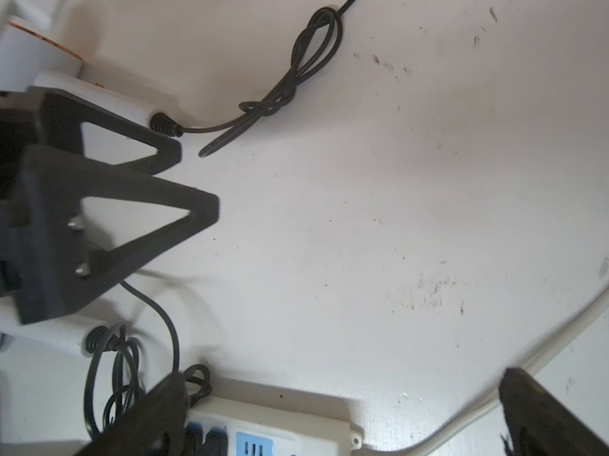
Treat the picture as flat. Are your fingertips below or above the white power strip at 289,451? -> above
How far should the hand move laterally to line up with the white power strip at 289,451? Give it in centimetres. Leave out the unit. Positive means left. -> 3.6
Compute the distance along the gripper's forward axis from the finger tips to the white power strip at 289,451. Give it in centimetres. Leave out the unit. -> 7.1
